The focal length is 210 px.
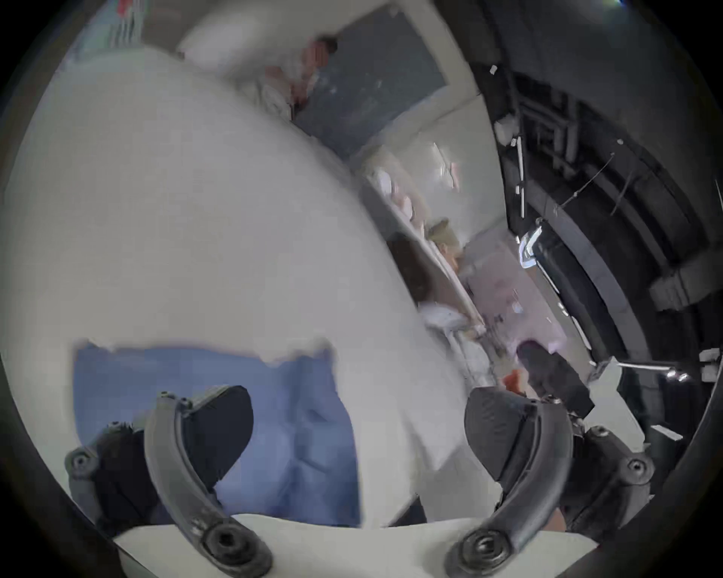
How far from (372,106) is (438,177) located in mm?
1812

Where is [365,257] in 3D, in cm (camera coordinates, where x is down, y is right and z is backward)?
(-9.5, 1.0, -63.5)

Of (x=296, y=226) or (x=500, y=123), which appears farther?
(x=500, y=123)

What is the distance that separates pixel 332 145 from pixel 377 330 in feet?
9.514

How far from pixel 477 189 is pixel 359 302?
4.702 metres

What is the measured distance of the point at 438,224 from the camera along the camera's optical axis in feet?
14.396

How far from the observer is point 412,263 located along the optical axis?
178.0 cm

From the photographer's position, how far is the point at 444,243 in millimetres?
4964

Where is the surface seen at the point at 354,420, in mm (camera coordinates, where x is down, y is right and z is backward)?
(176, -10, -251)

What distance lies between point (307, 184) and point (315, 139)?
0.724 m

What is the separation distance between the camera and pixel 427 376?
1.777ft

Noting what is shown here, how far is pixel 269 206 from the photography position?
13.92 inches

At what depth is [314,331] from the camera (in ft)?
0.946

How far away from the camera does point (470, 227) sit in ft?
15.975

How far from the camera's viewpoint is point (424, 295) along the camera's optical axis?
5.503 feet

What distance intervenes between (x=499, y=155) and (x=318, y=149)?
4.252m

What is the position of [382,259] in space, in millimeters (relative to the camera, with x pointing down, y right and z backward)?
(-111, 75, -786)

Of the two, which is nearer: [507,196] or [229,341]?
[229,341]

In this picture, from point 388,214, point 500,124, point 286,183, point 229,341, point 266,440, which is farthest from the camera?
point 500,124

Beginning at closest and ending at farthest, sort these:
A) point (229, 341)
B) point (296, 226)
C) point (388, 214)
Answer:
point (229, 341) → point (296, 226) → point (388, 214)

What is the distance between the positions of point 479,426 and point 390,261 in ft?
2.673

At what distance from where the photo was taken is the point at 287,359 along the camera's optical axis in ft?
0.734

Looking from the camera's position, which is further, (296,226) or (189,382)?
(296,226)
